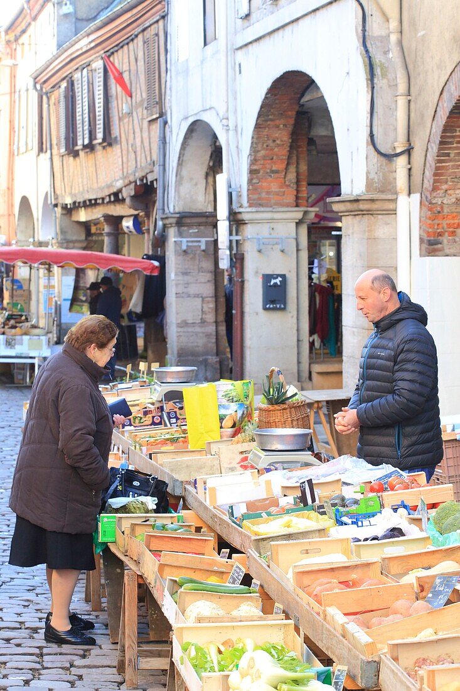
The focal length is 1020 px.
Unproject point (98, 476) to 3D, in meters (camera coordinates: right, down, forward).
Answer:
(-0.65, 0.65, 5.07)

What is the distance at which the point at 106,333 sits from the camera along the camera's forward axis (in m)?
5.15

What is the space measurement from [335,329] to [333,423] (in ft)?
20.3

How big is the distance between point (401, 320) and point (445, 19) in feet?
13.4

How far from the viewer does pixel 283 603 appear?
3.91 m

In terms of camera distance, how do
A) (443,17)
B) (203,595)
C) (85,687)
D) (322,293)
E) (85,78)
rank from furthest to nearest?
(85,78) → (322,293) → (443,17) → (85,687) → (203,595)

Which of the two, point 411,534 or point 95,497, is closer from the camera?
point 411,534

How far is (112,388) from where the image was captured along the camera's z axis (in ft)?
34.7

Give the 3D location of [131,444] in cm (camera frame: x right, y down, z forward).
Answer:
(-74, 74, 764)

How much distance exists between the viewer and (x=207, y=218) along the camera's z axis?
15.9 metres

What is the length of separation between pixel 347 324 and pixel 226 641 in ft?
22.5

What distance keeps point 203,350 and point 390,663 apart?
13.3 meters

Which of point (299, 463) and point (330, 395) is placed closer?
point (299, 463)

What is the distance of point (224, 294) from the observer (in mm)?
16562

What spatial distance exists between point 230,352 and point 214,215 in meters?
2.32

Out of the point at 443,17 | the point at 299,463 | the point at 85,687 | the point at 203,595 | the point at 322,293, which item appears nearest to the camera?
the point at 203,595

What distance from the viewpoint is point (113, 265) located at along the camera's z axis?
1636 centimetres

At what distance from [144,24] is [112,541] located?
48.7 ft

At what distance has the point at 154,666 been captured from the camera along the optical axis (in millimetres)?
4805

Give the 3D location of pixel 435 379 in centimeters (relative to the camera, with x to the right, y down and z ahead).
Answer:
(110, 18, 548)

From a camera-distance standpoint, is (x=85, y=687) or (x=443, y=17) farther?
(x=443, y=17)

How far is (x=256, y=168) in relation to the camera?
42.7 feet

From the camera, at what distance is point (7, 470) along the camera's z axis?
1022 centimetres
